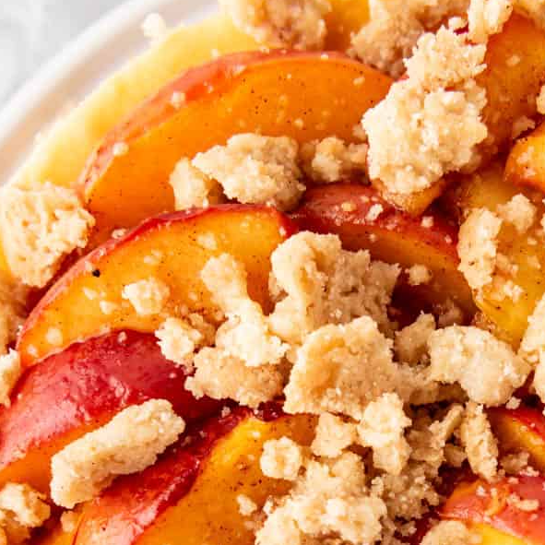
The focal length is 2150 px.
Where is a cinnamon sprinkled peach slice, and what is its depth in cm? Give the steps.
Pixel: (221, 116)
Edge pixels: (78, 183), (371, 66)
Span in the image = sqrt((371 - 78)^2 + (183 - 66)^2) = 315 px
Real span ≈ 6.1 cm
Depth = focal length * real span / span in the image = 2150 * 6.1 / 315 = 41.6 cm
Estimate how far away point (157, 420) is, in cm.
39.6
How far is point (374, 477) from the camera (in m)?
0.40
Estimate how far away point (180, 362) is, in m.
0.40
